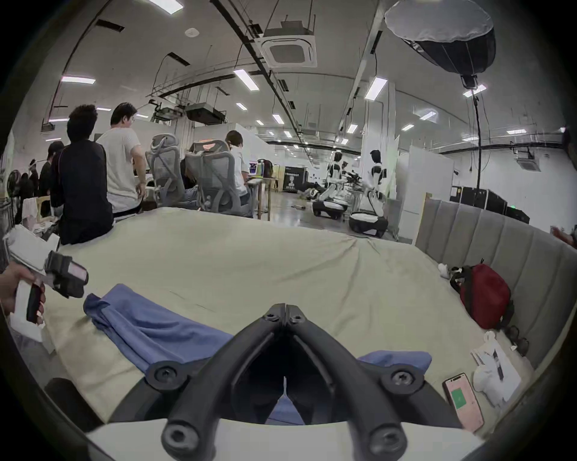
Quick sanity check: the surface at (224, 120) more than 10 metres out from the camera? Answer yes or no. No.
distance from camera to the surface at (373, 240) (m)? 0.977 metres.
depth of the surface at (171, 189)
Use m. 1.407 metres.
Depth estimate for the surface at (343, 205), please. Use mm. 3817 millimetres.
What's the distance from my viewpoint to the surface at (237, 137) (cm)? 161.1 centimetres.
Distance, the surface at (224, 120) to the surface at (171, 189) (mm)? 5970 millimetres.
